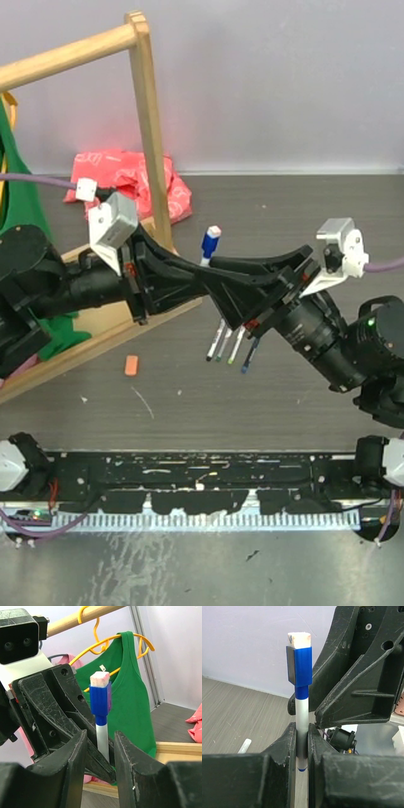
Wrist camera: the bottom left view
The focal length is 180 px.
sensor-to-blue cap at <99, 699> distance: 12.5 cm
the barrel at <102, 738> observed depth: 14.6 cm
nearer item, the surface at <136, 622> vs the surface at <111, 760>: the surface at <111, 760>
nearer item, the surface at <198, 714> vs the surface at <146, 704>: the surface at <146, 704>
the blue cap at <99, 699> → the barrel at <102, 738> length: 3.7 cm
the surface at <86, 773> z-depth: 16.4 cm
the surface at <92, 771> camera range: 16.1 cm
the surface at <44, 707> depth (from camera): 16.8 cm
